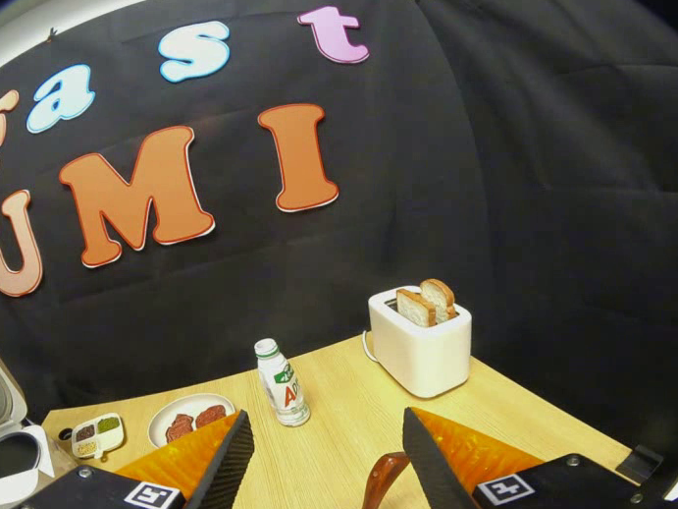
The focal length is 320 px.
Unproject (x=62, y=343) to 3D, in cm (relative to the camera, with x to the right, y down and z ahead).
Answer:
(-78.5, 26.8, 57.4)

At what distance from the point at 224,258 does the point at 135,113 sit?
0.485 metres

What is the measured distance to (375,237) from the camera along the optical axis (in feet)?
2.753

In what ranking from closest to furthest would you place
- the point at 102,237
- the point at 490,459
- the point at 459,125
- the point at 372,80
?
the point at 490,459 < the point at 102,237 < the point at 372,80 < the point at 459,125

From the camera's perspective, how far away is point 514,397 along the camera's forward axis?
422mm

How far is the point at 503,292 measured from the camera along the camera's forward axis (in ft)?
2.811

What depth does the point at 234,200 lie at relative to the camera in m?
0.691

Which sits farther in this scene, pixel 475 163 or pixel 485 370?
pixel 475 163

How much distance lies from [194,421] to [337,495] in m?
0.360

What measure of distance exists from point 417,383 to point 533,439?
0.237 m

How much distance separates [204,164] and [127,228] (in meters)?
0.254

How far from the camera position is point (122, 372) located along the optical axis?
653mm

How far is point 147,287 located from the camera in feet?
2.134

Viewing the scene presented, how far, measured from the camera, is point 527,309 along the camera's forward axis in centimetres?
78.3

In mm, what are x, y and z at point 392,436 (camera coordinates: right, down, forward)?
(93, 331, 414)

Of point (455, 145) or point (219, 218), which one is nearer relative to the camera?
point (219, 218)

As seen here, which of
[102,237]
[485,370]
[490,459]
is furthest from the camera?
[102,237]

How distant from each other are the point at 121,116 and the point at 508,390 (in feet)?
3.506

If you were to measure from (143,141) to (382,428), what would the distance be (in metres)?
0.847

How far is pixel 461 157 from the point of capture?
854 mm

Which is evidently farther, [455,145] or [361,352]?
[455,145]

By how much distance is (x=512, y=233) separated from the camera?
79.3cm

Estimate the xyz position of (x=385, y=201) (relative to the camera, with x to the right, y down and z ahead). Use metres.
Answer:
(0.126, -0.163, 0.827)
